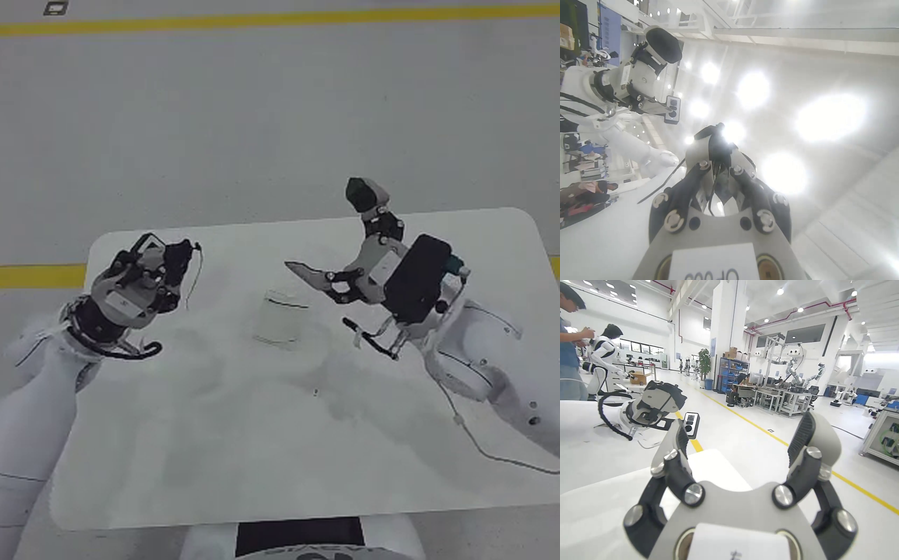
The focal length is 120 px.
Taking depth into account, what's the distance between the point at (698,108) and the point at (837,72) (metres)?
Answer:
roughly 4.79m
I want to know how far the point at (816,109) is from the camera. Use metres.
Answer:
roughly 3.36m
How far away does the point at (831,222) sit from the point where this was shot (metres)?
Answer:
roughly 3.36m
What's the camera's distance to the point at (829,33) (metres)?
Answer:
roughly 2.69m
What's the depth to the point at (789,169) (metres)?
Answer:
roughly 3.77m
Verify: the point at (837,72) has smaller depth from the camera than the point at (698,108).
Answer:
yes
Depth of the point at (683,94) from the viewer (metres)?
Answer:
roughly 5.91m
How much is the distance from the point at (831,222) to the point at (829,33) (metres)?
Answer:
roughly 4.87m
